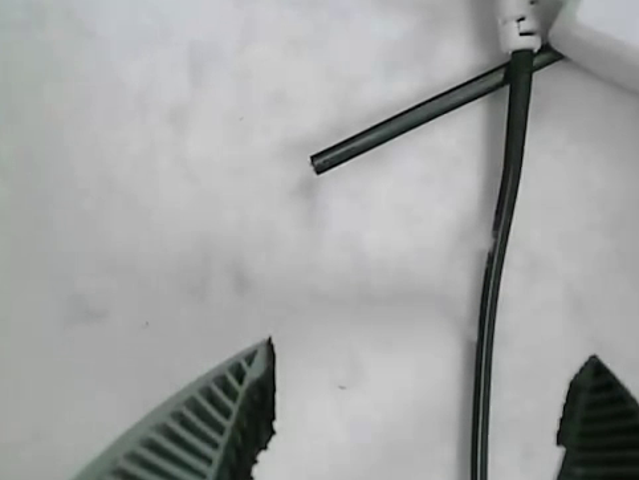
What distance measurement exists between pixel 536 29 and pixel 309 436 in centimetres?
10.7

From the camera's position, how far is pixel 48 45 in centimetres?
14.6

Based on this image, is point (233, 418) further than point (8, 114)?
No

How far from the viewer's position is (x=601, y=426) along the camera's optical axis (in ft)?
0.336

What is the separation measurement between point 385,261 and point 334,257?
0.012 metres

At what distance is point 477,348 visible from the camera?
14.2cm

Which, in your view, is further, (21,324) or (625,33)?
(21,324)

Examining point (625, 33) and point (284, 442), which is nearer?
point (625, 33)

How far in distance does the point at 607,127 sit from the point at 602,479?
0.080 m

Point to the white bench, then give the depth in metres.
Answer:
(84, 133), 0.147 metres

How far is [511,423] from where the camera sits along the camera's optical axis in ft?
0.478

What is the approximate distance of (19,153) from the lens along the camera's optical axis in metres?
0.149

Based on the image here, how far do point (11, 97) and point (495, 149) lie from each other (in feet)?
0.387

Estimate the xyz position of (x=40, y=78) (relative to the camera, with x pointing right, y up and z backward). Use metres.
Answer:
(-0.069, 0.040, -0.147)

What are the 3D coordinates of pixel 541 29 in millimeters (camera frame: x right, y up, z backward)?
(48, 46, -134)

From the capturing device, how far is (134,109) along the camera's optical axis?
146mm

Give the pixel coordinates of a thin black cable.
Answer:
[496,279]

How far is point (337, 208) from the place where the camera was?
14.5cm

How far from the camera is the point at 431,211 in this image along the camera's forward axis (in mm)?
143
